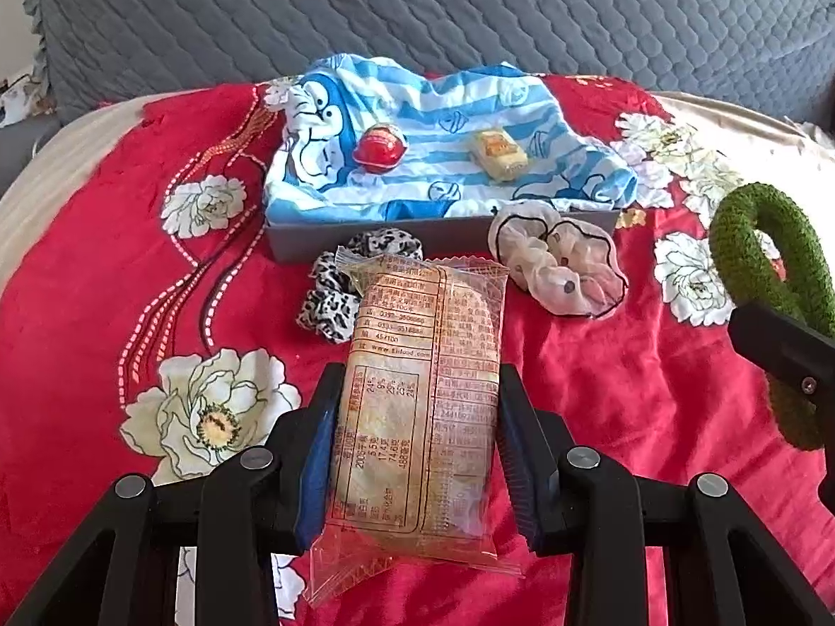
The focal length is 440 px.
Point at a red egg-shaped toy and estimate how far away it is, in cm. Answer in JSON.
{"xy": [380, 145], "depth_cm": 40.9}
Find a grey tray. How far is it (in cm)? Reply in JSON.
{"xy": [304, 240], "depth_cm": 33.4}
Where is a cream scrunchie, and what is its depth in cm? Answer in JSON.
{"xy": [556, 266], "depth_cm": 29.3}
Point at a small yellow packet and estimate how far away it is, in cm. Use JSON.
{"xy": [503, 154], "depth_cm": 42.2}
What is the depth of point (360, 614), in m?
0.166
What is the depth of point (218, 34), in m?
0.597
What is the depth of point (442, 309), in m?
0.118
